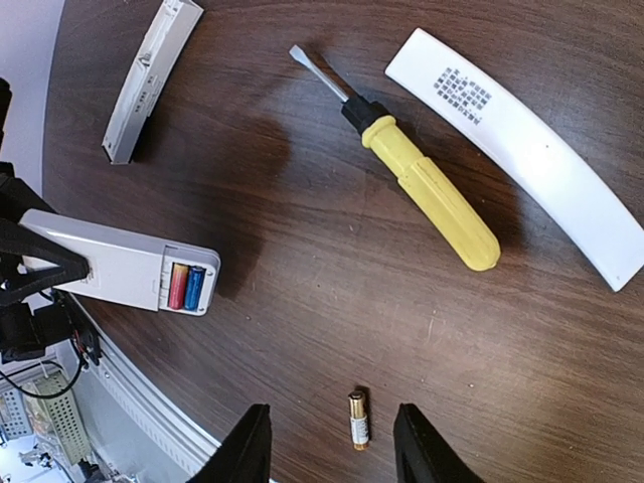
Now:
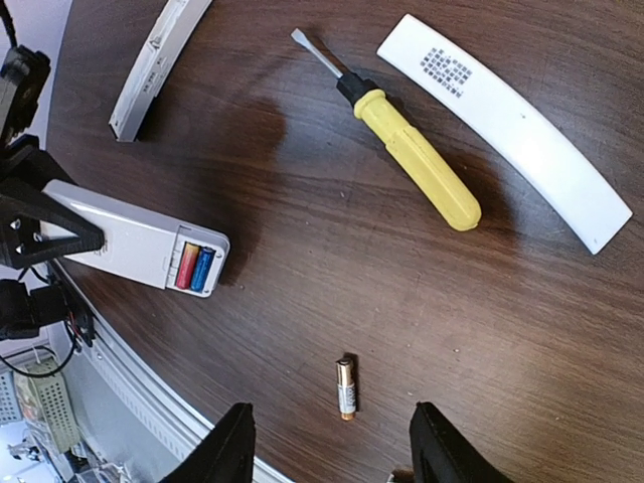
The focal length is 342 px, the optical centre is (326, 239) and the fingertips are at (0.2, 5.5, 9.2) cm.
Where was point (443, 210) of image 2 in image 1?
[459, 250]
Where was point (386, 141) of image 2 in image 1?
[399, 175]
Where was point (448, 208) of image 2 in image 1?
[465, 248]
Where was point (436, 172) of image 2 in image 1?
[452, 210]
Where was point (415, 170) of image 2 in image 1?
[430, 208]
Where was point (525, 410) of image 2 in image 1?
[539, 440]
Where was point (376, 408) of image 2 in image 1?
[389, 437]
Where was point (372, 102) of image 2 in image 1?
[382, 131]
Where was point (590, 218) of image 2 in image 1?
[613, 256]
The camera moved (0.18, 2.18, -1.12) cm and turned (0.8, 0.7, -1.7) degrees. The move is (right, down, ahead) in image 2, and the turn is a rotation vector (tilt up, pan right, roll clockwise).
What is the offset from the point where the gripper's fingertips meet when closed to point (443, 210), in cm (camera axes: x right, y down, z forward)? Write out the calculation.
Same point in image 1: (459, 250)
Lens distortion: small
Without the rotation = (459, 250) rotated by (-0.8, -0.7, 1.7) degrees = (454, 259)
Parallax in y = 259 - 210 = 49 px
Pixels from centre = 259 - 239 = 20 px
Depth = (focal length * move down - pixels from centre * move ahead) / parallax = (342 * 2.18 - 20 * (-1.12)) / 49 = (745.56 - (-22.4)) / 49 = 767.96 / 49 = 15.7 cm
Right of the camera: about 5.6 cm
Down from the camera: about -1.4 cm
Offset = (right, down, depth) - fingertips = (5.6, -1.4, 15.7) - (0.2, 5.5, 9.2) = (5.4, -6.9, 6.5) cm
Between the fingers? no
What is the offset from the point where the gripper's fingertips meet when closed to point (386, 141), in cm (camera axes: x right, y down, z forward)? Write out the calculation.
Same point in image 1: (399, 175)
Lens distortion: small
Without the rotation = (399, 175) rotated by (-0.8, -0.7, 1.7) degrees = (396, 182)
Parallax in y = 182 - 141 = 41 px
Pixels from centre = 182 - 239 = -57 px
Depth = (focal length * move down - pixels from centre * move ahead) / parallax = (342 * 2.18 - (-57) * (-1.12)) / 41 = (745.56 - 63.84) / 41 = 681.72 / 41 = 16.6 cm
Right of the camera: about 3.0 cm
Down from the camera: about -4.9 cm
Offset = (right, down, depth) - fingertips = (3.0, -4.9, 16.6) - (0.2, 5.5, 9.2) = (2.8, -10.4, 7.4) cm
Between the fingers? no
